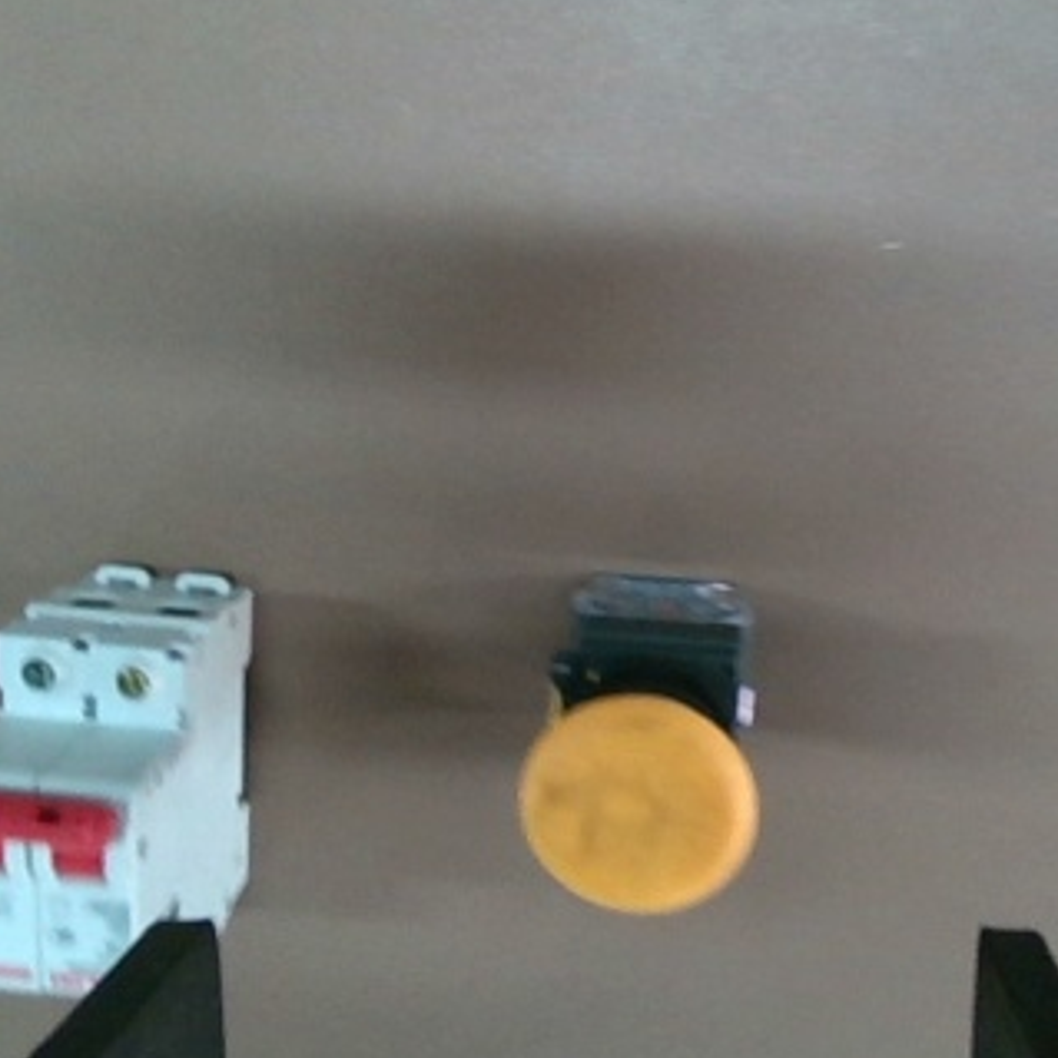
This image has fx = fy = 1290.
Jaw opening for the yellow button at <638, 797>?
=> approx. 39 mm
